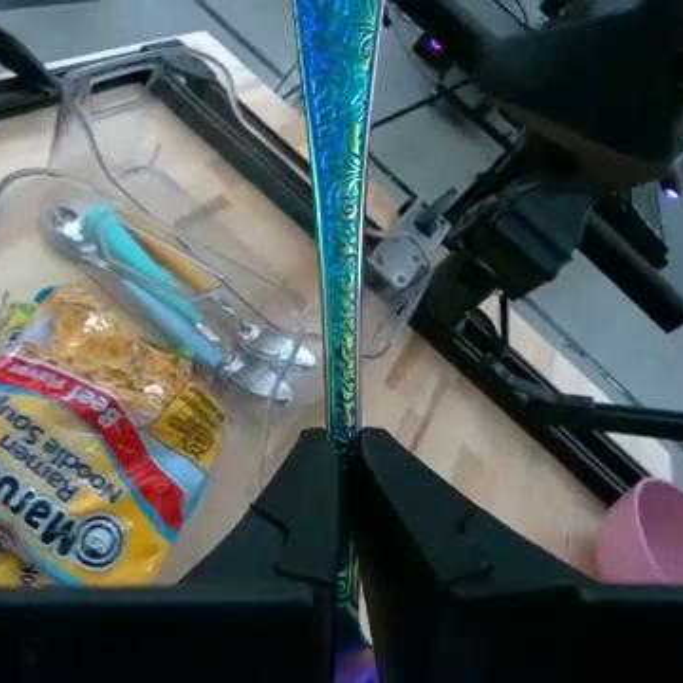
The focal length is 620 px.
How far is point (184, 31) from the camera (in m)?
2.448
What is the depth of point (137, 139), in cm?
53.7
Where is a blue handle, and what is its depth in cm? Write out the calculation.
Pixel: (103, 221)
Opposite edges: (90, 209), (195, 323)
Apparent span = sqrt((195 - 90)^2 + (323 - 209)^2) = 155 px
True span ≈ 11.7 cm
Distance = focal length * true span / apparent span = 620 * 11.7 / 155 = 46.8 cm
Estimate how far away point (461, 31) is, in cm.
89.3
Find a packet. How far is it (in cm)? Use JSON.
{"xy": [65, 448], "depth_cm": 25.7}
